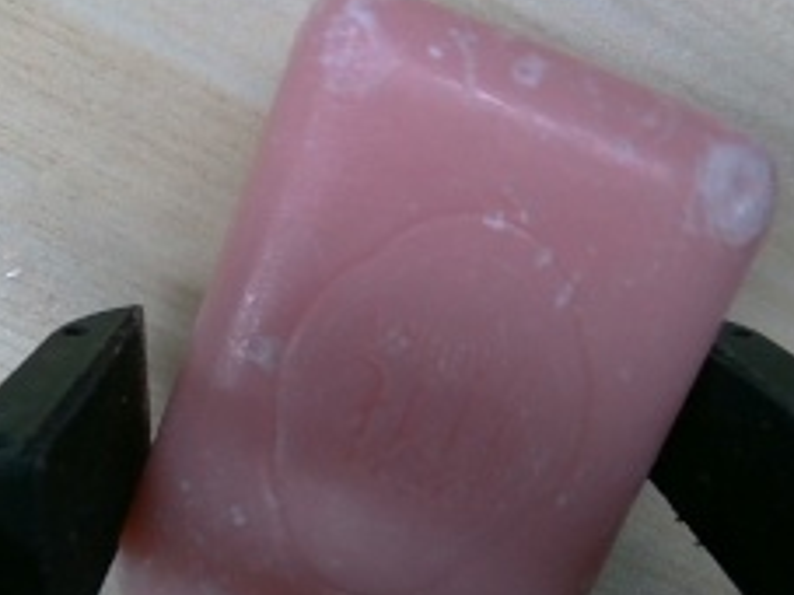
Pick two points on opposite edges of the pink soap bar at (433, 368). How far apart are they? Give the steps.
Real size ≈ 4.5 cm
Edge pixels: (214, 283), (651, 453)
Size in the image = √((651 - 214)² + (453 - 283)²) = 469 px
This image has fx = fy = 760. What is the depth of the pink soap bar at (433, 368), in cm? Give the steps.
Distance = focal length × real size / size in the image = 760 × 4.5 / 469 = 7.3 cm
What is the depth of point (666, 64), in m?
0.100
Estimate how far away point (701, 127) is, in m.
0.068
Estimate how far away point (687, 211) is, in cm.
6.8
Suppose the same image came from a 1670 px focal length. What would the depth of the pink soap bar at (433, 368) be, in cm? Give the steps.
Distance = focal length × real size / size in the image = 1670 × 4.5 / 469 = 16.0 cm
